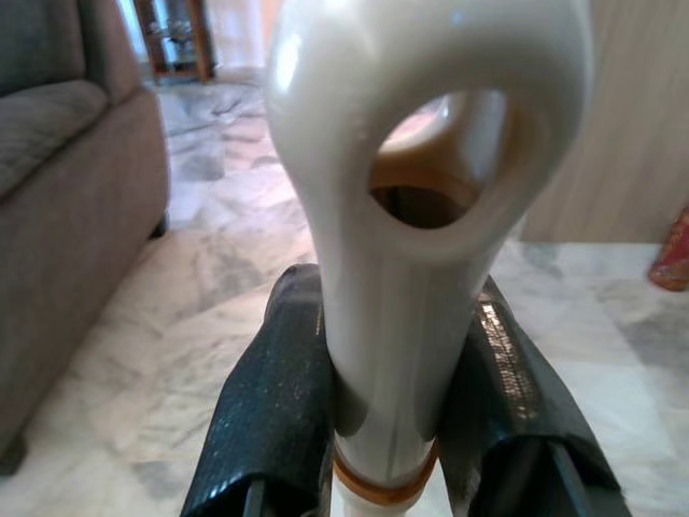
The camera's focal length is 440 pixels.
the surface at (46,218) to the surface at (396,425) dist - 100.4 cm
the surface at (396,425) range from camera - 7.0 cm
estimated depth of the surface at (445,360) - 6.3 cm
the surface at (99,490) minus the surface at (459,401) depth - 76.6 cm
